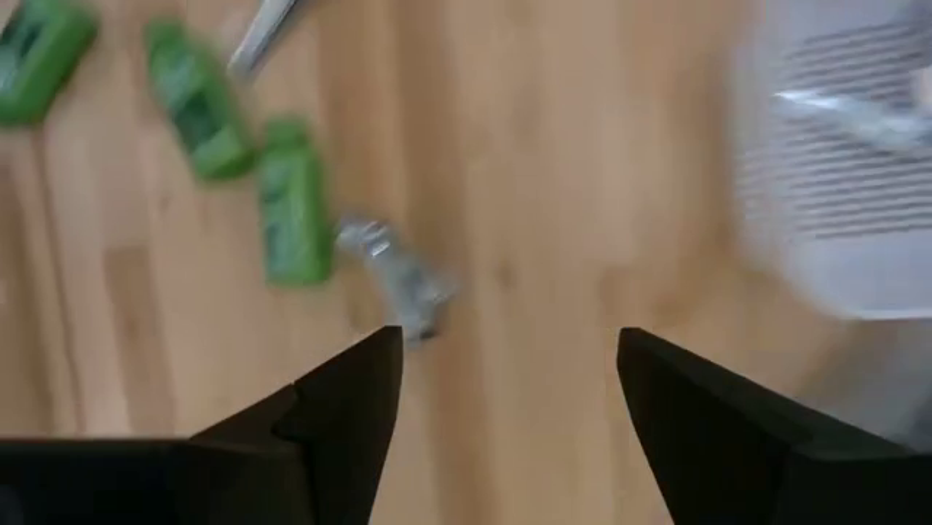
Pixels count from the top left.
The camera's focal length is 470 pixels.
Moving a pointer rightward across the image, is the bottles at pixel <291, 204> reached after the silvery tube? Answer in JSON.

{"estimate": "no"}

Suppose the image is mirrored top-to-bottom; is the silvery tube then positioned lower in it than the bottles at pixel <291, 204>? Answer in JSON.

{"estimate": "yes"}

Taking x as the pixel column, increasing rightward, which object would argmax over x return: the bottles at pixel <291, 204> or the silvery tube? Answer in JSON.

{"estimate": "the silvery tube"}

